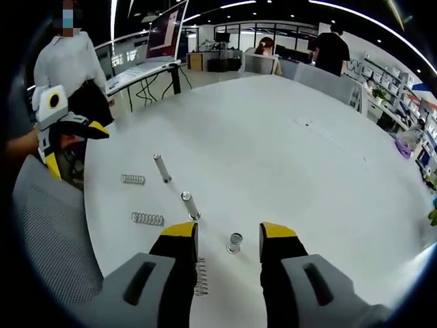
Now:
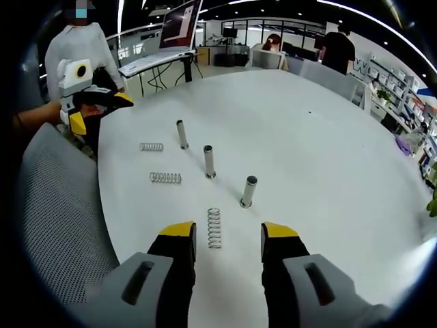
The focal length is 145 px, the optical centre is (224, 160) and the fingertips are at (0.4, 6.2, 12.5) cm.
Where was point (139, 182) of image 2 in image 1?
[123, 219]
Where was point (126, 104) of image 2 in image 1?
[101, 135]
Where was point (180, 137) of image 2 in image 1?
[160, 171]
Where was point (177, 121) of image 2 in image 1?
[156, 157]
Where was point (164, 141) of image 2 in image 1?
[146, 172]
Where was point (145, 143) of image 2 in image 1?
[126, 175]
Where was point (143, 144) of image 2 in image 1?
[124, 176]
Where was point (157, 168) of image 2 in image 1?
[139, 205]
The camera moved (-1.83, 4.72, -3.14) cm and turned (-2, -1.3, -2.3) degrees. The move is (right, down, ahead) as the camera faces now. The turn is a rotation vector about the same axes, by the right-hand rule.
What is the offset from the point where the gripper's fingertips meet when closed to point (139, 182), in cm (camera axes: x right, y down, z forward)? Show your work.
In image 1: (123, 219)
Lens distortion: too large to triangulate
Estimated depth ≈ 21.6 cm
Right of the camera ≈ -14.6 cm
Down from the camera ≈ 3.7 cm
Offset = (right, down, depth) − fingertips = (-14.6, 3.7, 21.6) − (0.4, 6.2, 12.5) = (-15.0, -2.5, 9.1) cm
Would the fingertips close on that exact spot? no
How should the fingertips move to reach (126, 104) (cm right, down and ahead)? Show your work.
In image 1: (101, 135)
Lens distortion: too large to triangulate
Estimated depth ≈ 21.3 cm
Right of the camera ≈ -18.6 cm
Down from the camera ≈ -10.7 cm
Offset = (right, down, depth) − fingertips = (-18.6, -10.7, 21.3) − (0.4, 6.2, 12.5) = (-19.0, -16.9, 8.8) cm
Would the fingertips close on that exact spot? no
